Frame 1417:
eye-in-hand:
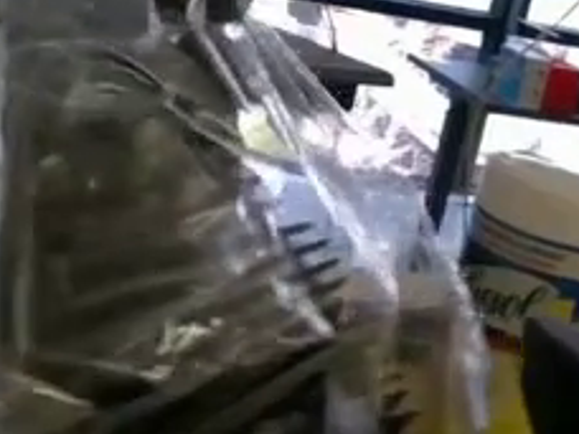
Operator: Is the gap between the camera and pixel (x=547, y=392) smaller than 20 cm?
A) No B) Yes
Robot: B) Yes
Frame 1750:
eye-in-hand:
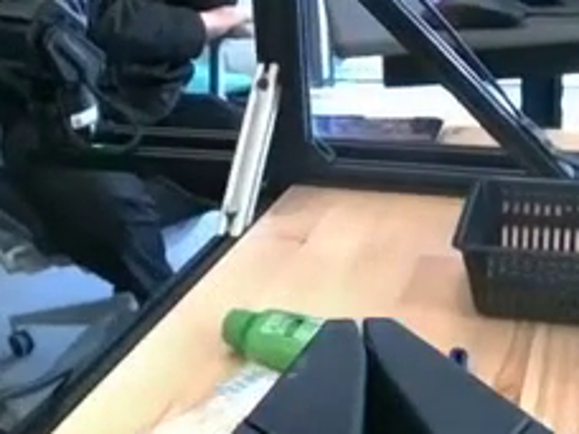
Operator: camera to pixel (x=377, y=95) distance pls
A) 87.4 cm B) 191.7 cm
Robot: A) 87.4 cm
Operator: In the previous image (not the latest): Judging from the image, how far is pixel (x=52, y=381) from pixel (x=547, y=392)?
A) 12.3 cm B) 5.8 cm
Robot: B) 5.8 cm
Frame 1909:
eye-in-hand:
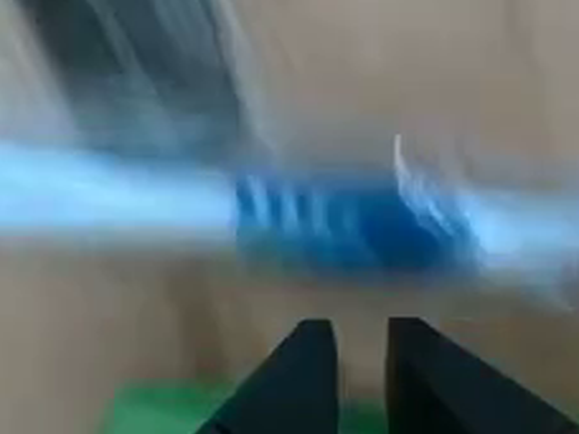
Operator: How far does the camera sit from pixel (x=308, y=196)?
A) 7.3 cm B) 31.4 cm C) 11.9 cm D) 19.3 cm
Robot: C) 11.9 cm
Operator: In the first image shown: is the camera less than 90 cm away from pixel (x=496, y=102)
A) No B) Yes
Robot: A) No
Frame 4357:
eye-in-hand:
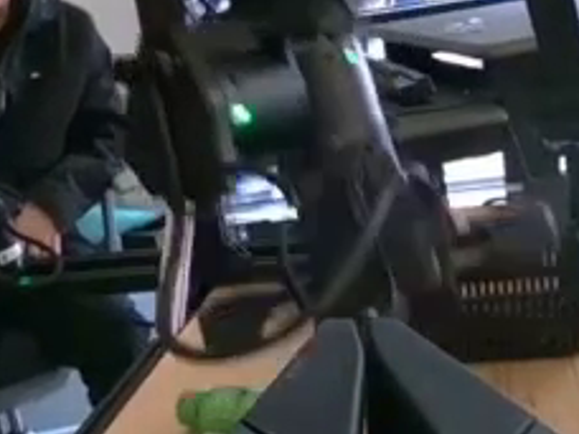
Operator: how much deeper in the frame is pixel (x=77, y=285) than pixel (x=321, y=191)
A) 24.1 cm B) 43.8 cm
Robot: B) 43.8 cm
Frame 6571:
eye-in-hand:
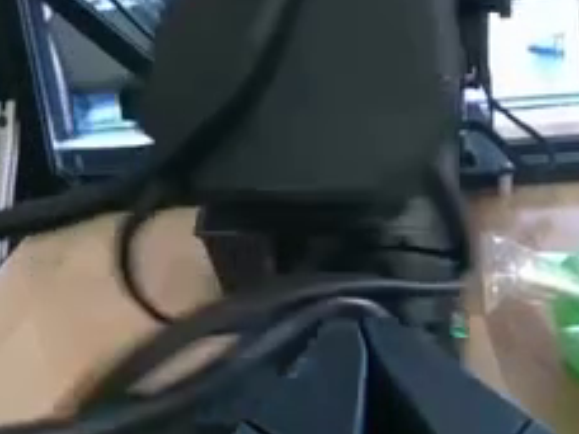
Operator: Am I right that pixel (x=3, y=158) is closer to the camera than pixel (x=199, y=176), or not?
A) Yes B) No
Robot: B) No
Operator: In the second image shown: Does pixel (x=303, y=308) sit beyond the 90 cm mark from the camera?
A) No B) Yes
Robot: A) No
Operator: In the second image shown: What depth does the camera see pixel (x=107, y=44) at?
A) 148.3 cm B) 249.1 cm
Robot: A) 148.3 cm
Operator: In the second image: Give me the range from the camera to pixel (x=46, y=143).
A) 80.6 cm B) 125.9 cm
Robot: A) 80.6 cm
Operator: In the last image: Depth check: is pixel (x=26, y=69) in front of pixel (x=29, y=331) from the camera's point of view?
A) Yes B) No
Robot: B) No
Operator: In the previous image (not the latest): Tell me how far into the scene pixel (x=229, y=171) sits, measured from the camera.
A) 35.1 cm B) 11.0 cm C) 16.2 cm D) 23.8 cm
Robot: A) 35.1 cm
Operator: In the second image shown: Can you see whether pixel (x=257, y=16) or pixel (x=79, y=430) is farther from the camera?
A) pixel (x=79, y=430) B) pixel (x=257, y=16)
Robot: B) pixel (x=257, y=16)
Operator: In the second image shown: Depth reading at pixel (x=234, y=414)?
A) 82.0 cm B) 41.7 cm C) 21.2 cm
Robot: B) 41.7 cm
